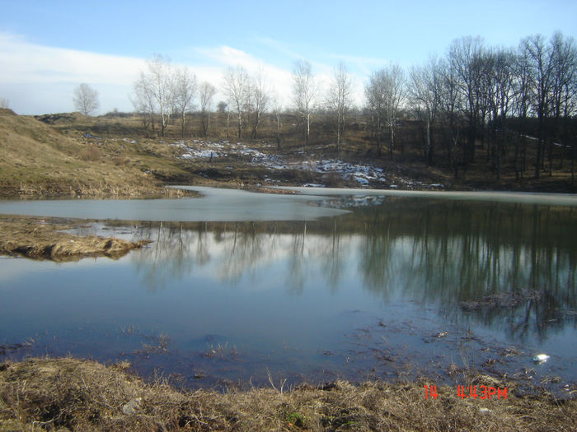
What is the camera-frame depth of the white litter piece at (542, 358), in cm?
501.2
